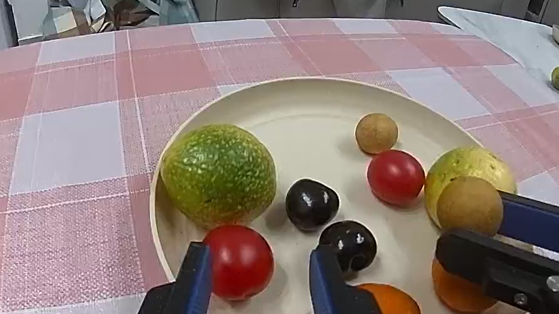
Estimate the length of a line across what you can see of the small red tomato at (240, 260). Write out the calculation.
Real size ~ 2.9 cm
Endpoints: (234, 224), (247, 298)
Apparent size = sqrt((247 - 234)**2 + (298 - 224)**2) = 75 px
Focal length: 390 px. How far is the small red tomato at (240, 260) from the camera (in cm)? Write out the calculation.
Depth = focal length * real size / apparent size = 390 * 2.9 / 75 = 15.1 cm
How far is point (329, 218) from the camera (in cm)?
17.5
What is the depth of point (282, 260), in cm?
17.1
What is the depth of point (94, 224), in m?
0.178
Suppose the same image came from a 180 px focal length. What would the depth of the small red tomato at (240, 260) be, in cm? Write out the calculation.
Depth = focal length * real size / apparent size = 180 * 2.9 / 75 = 7.0 cm
